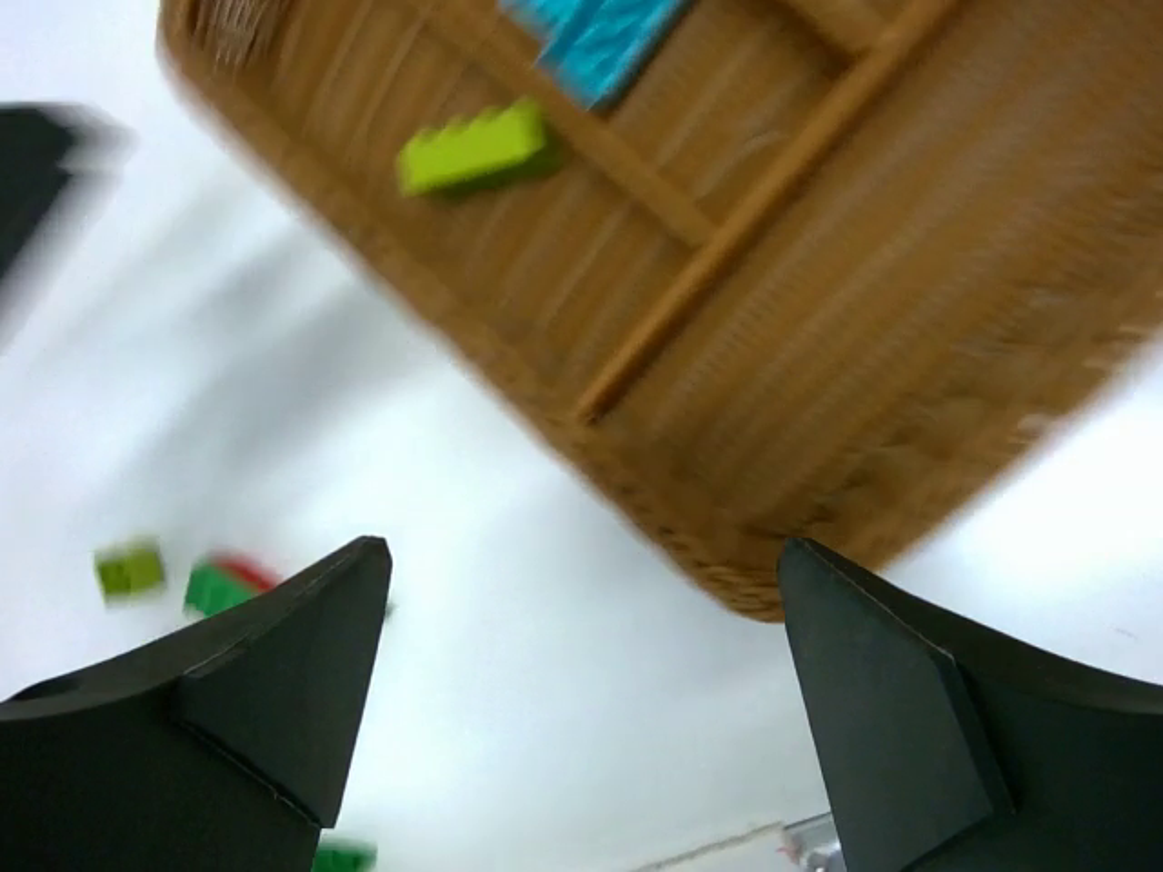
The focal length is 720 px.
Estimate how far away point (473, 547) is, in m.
0.393
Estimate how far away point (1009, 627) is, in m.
0.314
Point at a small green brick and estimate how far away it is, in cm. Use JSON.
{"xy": [131, 571], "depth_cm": 45.3}
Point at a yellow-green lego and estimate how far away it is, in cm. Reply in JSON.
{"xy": [458, 155], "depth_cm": 31.0}
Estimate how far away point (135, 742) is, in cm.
6.6
